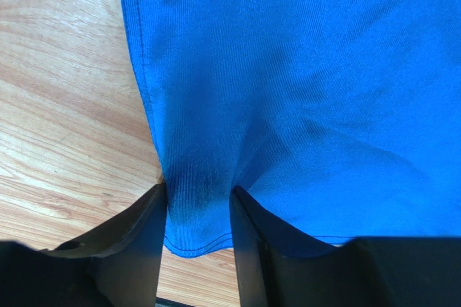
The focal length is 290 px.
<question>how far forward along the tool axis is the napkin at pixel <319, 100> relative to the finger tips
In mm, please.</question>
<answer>15 millimeters</answer>
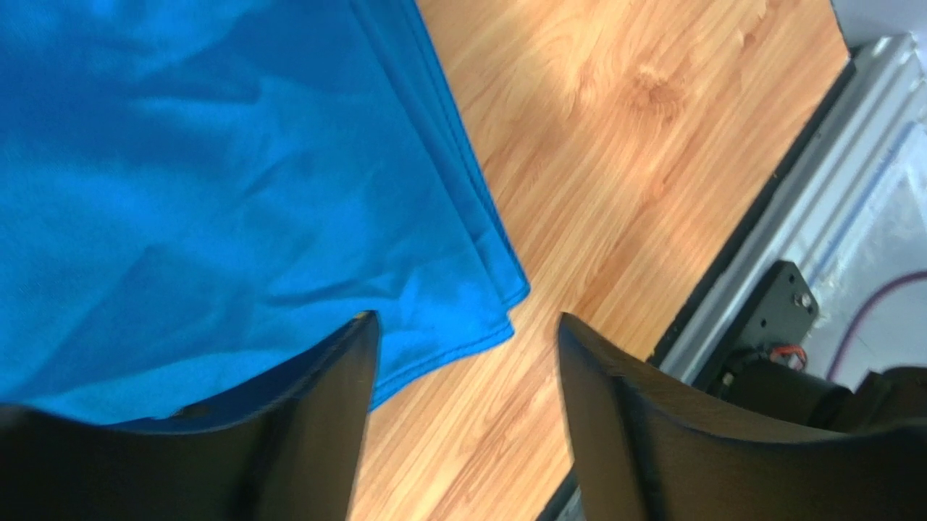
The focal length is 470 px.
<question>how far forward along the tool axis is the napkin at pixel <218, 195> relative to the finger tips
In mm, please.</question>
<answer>51 millimeters</answer>
